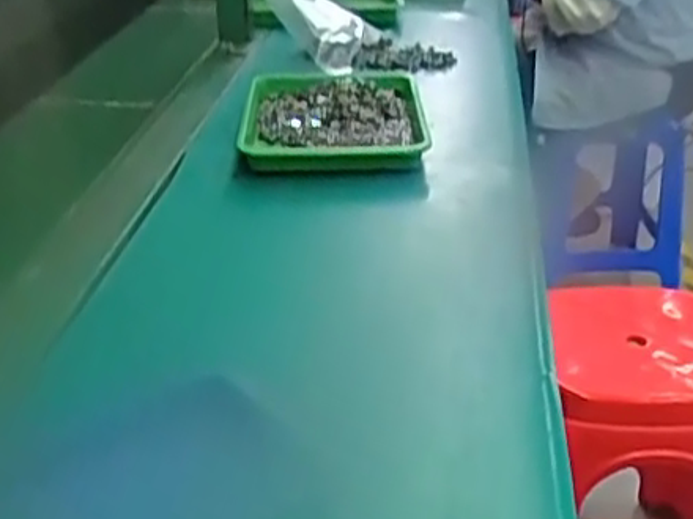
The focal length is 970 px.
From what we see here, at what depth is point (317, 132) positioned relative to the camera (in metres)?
0.902

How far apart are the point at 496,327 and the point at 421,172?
0.242 meters

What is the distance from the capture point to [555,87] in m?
1.802

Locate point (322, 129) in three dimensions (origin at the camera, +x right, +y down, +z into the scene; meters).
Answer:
(-0.023, -0.122, 0.906)

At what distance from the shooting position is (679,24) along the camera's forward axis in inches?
71.42

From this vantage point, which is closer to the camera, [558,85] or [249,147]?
[249,147]

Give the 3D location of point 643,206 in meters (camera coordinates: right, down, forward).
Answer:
(0.695, -0.123, 2.265)

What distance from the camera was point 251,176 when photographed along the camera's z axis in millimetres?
805

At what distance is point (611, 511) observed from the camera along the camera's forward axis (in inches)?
61.31

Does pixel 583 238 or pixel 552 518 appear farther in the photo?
pixel 583 238

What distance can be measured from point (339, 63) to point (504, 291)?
0.513 meters

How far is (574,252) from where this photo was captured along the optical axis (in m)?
2.241

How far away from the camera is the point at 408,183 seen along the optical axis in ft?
2.649

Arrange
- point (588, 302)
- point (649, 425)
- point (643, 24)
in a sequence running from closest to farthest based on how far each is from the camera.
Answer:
1. point (649, 425)
2. point (588, 302)
3. point (643, 24)

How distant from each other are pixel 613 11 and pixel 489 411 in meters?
1.390

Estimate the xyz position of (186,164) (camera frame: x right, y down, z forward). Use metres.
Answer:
(-0.135, -0.080, 0.815)

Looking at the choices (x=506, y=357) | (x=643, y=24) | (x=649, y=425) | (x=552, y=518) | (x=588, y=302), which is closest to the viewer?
(x=552, y=518)

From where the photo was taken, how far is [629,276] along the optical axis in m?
2.038

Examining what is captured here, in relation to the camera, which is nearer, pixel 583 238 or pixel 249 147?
pixel 249 147

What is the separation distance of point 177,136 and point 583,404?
1.827ft

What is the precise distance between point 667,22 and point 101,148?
1.200 m

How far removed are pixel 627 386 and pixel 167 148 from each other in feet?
1.931

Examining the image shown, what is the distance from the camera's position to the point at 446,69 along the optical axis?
1095mm
